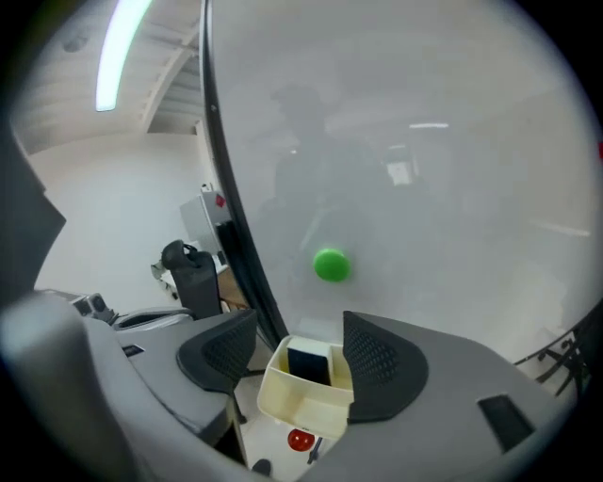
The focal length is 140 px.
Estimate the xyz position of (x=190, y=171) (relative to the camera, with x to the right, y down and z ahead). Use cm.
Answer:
(-195.8, -123.4, 204.0)

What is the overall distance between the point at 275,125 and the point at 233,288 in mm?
950

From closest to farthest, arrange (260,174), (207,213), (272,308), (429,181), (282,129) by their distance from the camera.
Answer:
1. (429,181)
2. (282,129)
3. (260,174)
4. (272,308)
5. (207,213)

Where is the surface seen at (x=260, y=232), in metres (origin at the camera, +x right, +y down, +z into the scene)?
(-0.046, -0.010, 0.160)

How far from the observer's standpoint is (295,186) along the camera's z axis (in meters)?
0.13

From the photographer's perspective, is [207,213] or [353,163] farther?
[207,213]

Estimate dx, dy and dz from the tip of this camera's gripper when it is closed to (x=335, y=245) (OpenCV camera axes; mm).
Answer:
(41, -49, 31)

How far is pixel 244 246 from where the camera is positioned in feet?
0.56

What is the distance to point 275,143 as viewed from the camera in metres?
0.12

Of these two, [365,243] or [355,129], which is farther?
[365,243]

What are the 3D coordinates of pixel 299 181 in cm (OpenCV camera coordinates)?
(-0.1, -5.6, 12.7)

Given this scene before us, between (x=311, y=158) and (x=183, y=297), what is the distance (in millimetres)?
1226

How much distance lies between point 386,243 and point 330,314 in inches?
4.44

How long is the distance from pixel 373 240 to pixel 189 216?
8.253ft

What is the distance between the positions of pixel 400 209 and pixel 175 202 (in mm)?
2777

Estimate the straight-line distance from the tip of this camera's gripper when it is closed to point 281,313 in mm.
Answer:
110

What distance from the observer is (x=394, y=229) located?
111mm

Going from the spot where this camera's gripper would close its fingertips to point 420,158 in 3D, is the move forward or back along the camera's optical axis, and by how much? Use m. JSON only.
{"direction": "back", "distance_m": 0.024}

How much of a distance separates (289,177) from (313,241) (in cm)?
6.7

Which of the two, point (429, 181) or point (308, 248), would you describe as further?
point (308, 248)

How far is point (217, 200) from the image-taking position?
1.87m

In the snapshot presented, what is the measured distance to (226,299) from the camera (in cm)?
76.2

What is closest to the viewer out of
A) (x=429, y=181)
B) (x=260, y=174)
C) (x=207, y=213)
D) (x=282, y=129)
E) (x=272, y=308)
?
(x=429, y=181)

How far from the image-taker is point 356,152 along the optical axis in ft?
0.33

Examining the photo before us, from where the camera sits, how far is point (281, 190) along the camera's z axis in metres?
0.14

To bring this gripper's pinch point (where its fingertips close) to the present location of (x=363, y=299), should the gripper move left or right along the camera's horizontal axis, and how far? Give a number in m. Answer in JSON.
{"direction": "right", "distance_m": 0.077}

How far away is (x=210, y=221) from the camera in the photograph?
5.813 ft
